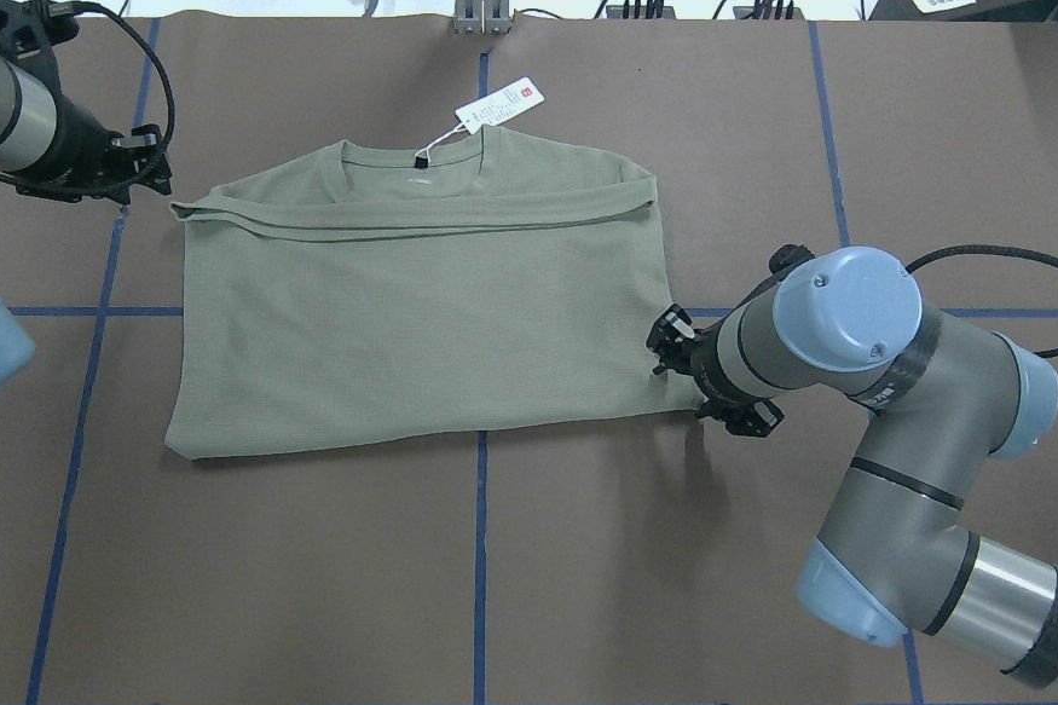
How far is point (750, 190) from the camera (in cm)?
95.7
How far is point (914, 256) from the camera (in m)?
0.931
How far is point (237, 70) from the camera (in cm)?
101.6
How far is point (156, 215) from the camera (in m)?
0.935
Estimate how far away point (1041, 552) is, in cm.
81.8
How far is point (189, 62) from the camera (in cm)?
100.7
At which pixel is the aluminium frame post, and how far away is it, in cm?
(480, 6), 99.1 cm
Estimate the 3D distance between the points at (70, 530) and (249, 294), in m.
0.290
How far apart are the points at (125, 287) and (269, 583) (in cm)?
36.1
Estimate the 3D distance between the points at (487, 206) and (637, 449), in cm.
31.6
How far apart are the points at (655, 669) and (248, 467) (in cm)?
43.4
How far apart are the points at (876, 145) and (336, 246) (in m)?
0.629
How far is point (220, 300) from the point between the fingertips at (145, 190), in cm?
12.9
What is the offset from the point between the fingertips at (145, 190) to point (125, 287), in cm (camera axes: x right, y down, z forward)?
-5.8, 8.0, 8.5
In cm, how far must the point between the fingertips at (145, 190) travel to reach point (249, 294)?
13.9
